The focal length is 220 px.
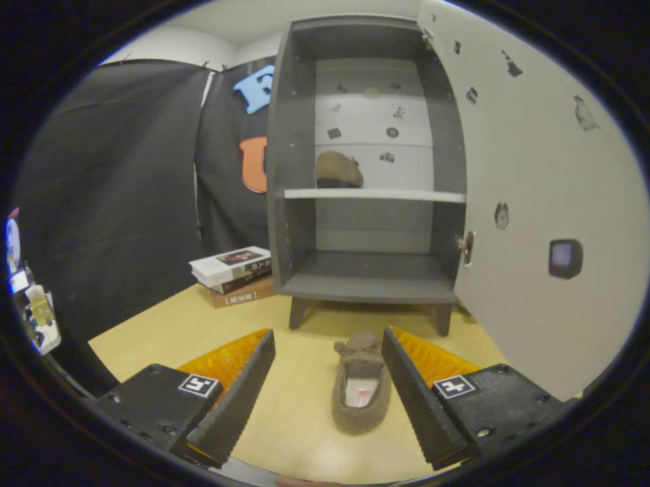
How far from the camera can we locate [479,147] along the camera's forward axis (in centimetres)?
25.2

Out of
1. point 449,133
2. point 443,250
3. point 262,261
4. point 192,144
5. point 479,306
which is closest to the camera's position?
point 479,306

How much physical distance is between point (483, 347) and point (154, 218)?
1204 millimetres

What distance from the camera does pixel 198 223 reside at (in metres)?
0.917

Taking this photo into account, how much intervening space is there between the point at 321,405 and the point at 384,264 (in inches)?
16.33

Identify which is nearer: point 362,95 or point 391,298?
point 391,298

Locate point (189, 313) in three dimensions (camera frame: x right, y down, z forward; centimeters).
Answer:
(-38.8, 22.9, 50.5)

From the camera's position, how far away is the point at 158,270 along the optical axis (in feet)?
2.411

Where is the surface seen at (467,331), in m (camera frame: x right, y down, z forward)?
(0.342, 0.241, 0.398)

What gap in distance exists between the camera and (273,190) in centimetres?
37.9

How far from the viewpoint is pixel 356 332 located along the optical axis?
1.495 ft

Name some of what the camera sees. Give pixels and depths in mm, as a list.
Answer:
- table (171, 331): 403 mm
- grey shoe cabinet (293, 168): 450 mm

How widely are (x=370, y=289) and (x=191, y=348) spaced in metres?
0.422

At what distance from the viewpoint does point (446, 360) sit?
89mm

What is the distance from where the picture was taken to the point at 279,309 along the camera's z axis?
0.569 meters

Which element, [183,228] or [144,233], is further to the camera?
[183,228]

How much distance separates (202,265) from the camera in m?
0.582

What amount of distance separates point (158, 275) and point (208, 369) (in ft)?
3.071
